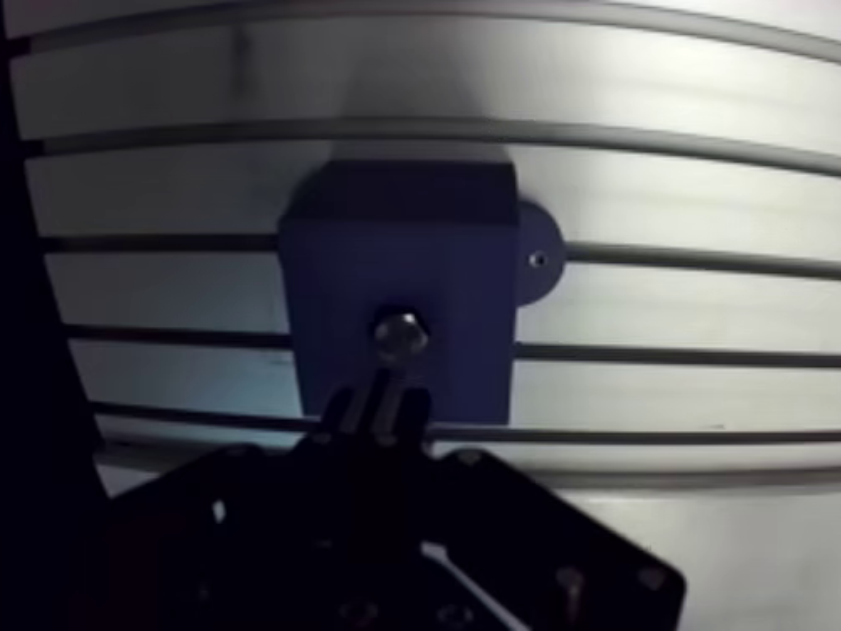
What's the minimum gripper opening that fits around the small metallic bolt seen at (400, 336)? 0.017 m
Depth of the small metallic bolt seen at (400, 336) from the viewer? 0.202 m
